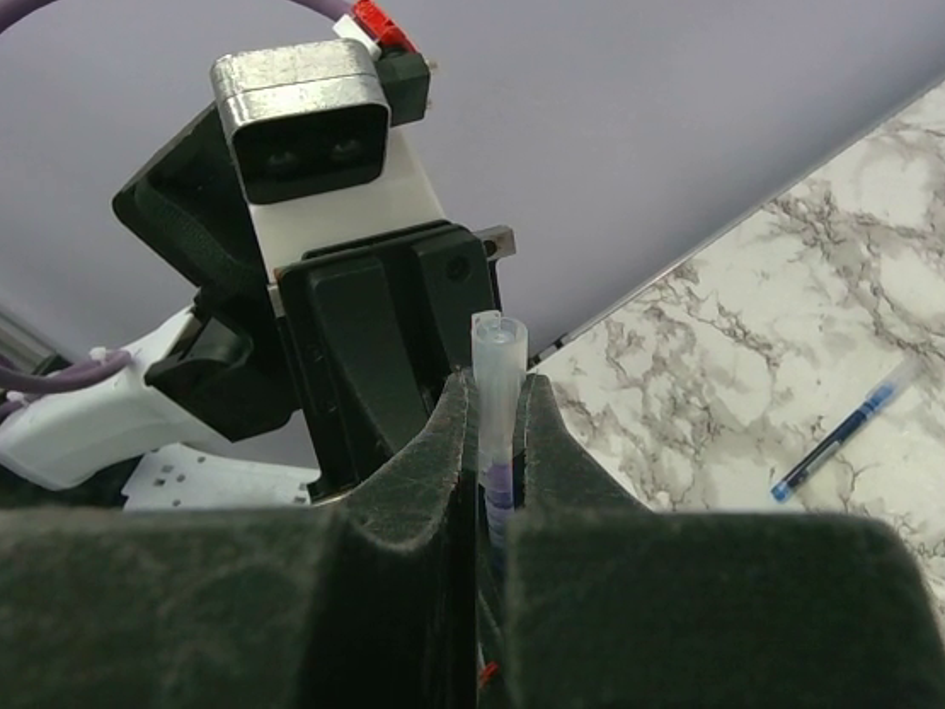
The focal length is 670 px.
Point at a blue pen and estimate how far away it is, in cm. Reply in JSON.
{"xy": [899, 377], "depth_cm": 48.0}
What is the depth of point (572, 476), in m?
0.088
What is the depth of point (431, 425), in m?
0.112
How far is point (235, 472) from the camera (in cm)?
46.0
